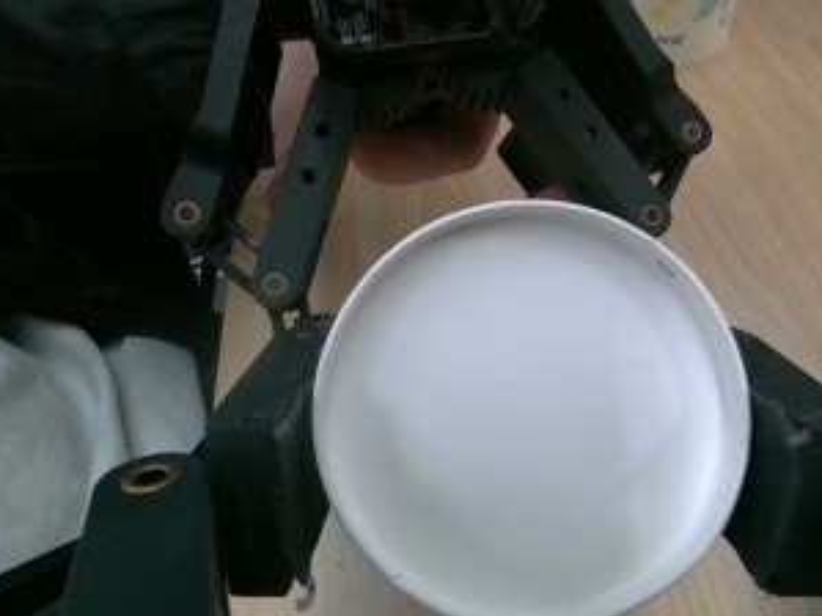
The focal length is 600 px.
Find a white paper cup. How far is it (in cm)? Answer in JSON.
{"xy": [531, 397], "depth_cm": 7.8}
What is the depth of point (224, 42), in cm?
13.0
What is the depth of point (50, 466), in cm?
25.0
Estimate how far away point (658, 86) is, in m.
0.141
